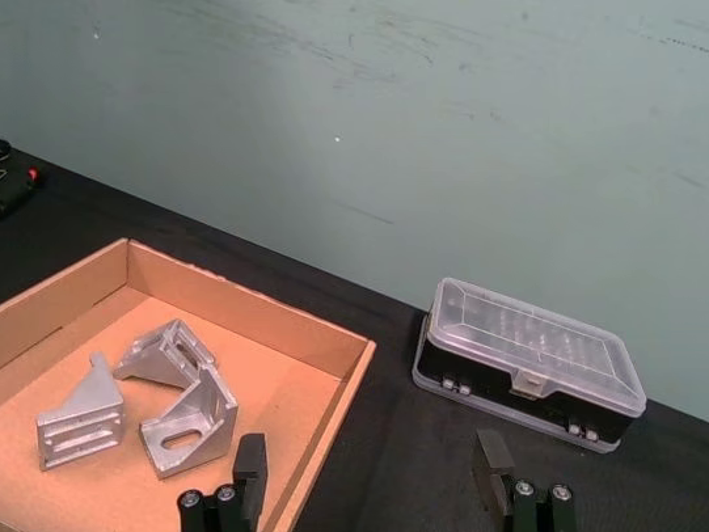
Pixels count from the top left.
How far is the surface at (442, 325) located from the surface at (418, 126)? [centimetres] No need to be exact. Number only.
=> 38
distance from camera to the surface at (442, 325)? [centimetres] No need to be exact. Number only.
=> 37
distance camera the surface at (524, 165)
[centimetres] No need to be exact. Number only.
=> 66
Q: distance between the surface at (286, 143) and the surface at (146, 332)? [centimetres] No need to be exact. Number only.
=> 45
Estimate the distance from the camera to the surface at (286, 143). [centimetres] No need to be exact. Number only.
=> 74
